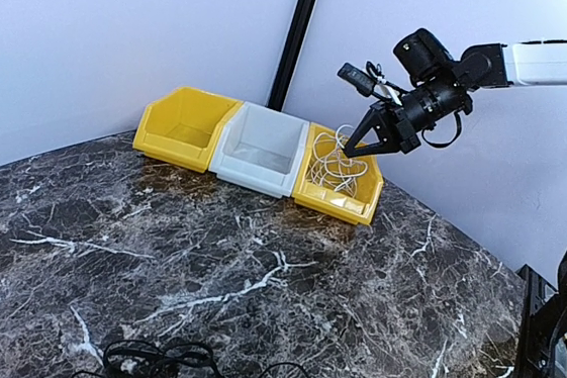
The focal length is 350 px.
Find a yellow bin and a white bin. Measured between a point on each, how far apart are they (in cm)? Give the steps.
Yellow bin: at (182, 125), depth: about 61.8 cm
White bin: at (259, 154), depth: about 60.8 cm
Offset across the image: about 15.4 cm
Depth offset = 61.8 - 60.8 = 1.0 cm
Distance = sqrt(offset across the image^2 + depth offset^2) = sqrt(15.4^2 + 1.0^2) = 15.4 cm
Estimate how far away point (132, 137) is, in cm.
55.7
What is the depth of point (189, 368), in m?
0.280
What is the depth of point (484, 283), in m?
0.480
